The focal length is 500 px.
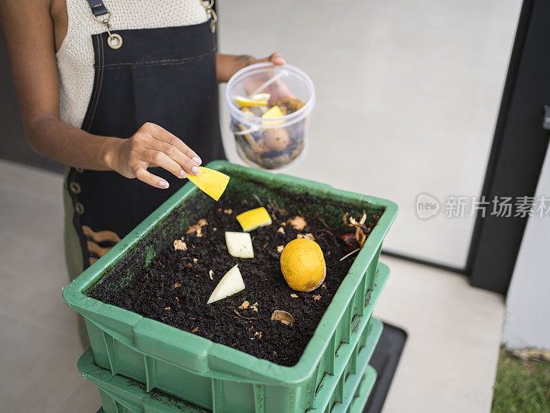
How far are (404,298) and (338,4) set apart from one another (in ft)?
4.81

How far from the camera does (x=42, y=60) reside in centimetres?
102

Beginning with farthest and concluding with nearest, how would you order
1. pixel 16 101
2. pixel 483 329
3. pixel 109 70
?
pixel 16 101, pixel 483 329, pixel 109 70

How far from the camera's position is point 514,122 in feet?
5.01

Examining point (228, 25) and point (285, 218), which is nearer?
point (285, 218)

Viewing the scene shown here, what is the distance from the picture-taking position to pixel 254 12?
257cm

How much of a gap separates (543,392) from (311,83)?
120cm

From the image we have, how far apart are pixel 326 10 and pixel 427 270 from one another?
1.38 m

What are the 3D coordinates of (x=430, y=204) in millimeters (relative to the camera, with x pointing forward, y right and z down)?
(2150, 666, -10)

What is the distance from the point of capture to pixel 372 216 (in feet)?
3.49

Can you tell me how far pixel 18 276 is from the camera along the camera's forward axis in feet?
6.41

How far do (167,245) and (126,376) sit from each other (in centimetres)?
26

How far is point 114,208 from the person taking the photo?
128cm

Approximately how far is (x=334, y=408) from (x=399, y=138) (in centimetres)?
159

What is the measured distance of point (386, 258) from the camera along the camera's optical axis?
2.04 metres

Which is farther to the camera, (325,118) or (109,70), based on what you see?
(325,118)

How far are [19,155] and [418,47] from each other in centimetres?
203

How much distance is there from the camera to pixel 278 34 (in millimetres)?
2517

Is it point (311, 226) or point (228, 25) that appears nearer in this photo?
point (311, 226)

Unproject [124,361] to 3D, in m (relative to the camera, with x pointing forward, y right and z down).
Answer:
(0.88, -0.26, 0.27)

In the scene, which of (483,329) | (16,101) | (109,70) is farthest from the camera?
(16,101)

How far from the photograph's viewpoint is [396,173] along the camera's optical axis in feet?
7.40

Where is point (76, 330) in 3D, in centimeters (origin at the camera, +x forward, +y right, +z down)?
(174, -69, 43)
